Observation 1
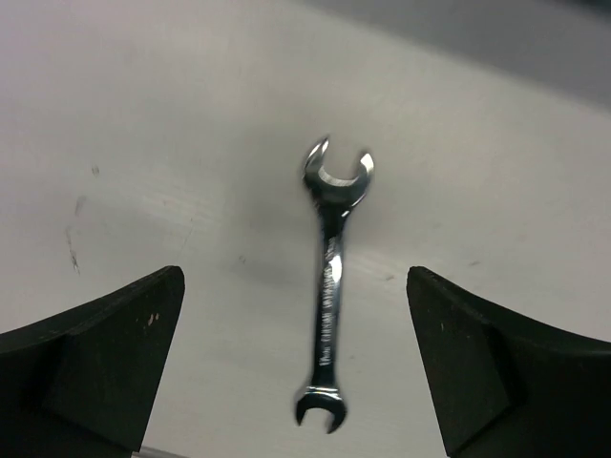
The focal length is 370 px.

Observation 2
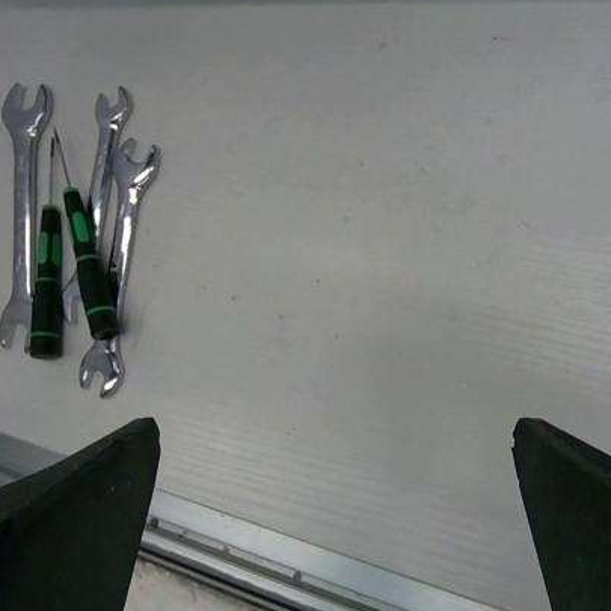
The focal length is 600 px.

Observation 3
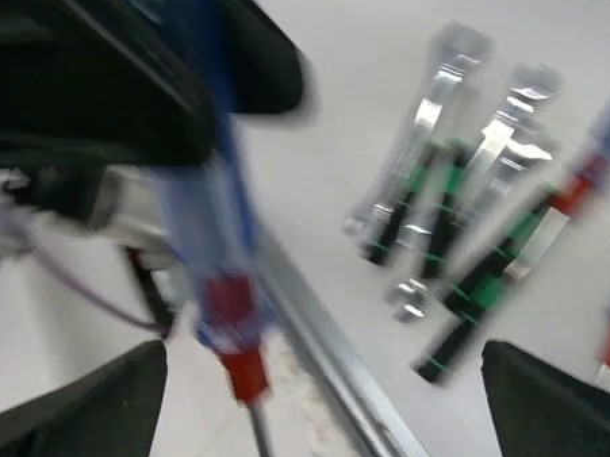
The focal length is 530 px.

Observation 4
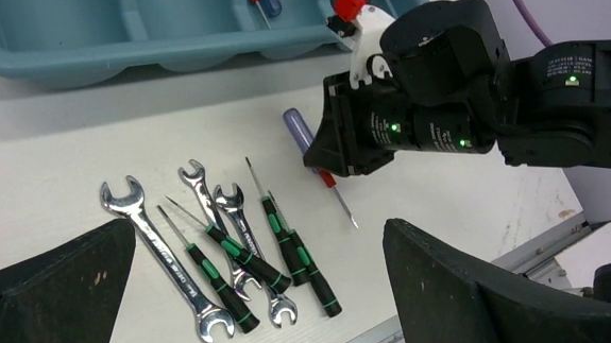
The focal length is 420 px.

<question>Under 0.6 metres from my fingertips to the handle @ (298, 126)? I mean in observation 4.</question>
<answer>Yes</answer>
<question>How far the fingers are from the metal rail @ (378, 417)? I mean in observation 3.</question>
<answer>0.227 metres</answer>
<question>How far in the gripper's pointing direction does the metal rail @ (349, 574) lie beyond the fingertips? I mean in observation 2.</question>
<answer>0.027 metres</answer>
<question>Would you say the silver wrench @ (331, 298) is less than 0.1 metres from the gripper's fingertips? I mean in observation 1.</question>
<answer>Yes</answer>
